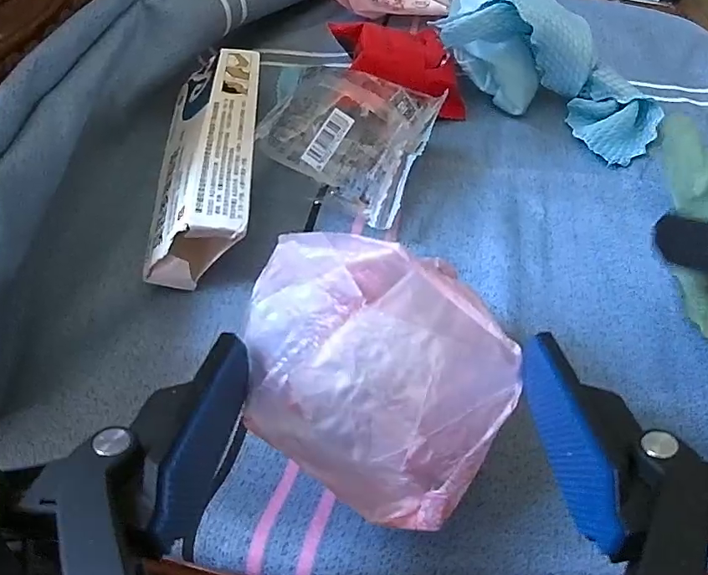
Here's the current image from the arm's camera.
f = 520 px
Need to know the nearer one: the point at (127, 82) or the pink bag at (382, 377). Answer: Pretty sure it's the pink bag at (382, 377).
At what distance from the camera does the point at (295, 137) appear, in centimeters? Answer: Its depth is about 19.2 centimeters.
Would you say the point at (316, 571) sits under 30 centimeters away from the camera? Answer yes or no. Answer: Yes.
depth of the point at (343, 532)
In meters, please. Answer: Roughly 0.137 meters from the viewpoint.
